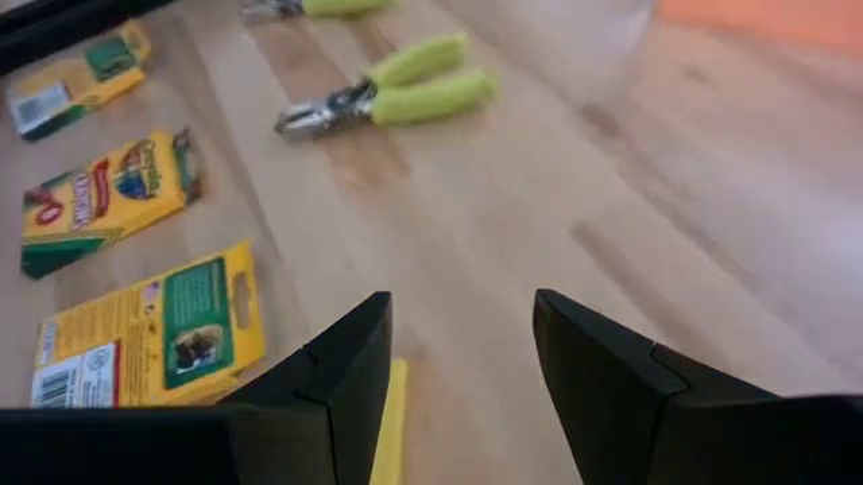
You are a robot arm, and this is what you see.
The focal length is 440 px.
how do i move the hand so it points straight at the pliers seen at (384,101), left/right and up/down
0.038 m left, 0.040 m up
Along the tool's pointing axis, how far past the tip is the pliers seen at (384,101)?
0.179 m
